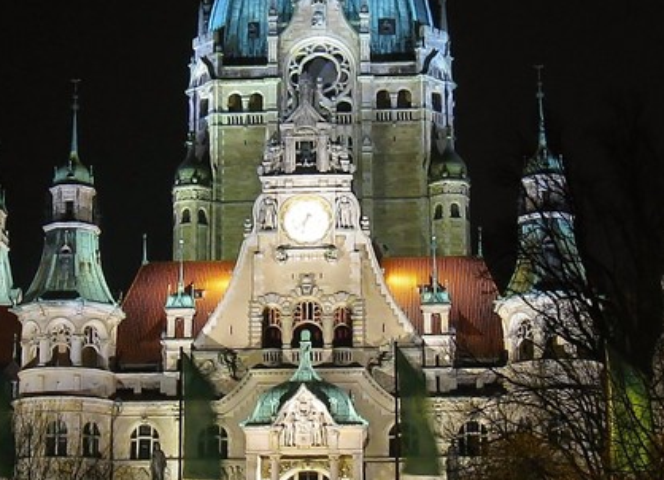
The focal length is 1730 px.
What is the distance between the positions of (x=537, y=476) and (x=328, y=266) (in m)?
28.5

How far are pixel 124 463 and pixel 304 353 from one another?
36.2 ft

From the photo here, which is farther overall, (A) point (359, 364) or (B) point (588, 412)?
(A) point (359, 364)

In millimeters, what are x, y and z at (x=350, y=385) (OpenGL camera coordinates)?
(819, -6520, -77637)

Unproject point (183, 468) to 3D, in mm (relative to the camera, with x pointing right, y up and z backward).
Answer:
(-4407, -6767, -51364)

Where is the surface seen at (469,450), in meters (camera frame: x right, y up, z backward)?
(6.19, -9.48, -78.01)

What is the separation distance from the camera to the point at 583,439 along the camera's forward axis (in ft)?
157

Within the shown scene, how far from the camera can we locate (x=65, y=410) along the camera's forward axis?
7908 cm

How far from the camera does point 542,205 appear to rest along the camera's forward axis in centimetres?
4566

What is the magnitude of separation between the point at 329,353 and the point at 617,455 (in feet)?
117

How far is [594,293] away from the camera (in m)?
44.1

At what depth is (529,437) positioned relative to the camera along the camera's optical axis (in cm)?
5406

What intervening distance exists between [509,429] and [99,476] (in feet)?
64.2

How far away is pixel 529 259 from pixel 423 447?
7.55 meters

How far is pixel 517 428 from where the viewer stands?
60125mm

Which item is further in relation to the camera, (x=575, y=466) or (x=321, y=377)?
(x=321, y=377)

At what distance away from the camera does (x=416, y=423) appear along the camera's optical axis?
162 ft

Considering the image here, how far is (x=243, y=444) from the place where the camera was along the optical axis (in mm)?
78158

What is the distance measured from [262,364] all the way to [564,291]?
3450 cm

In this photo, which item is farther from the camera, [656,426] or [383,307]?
[383,307]

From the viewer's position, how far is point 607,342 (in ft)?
142
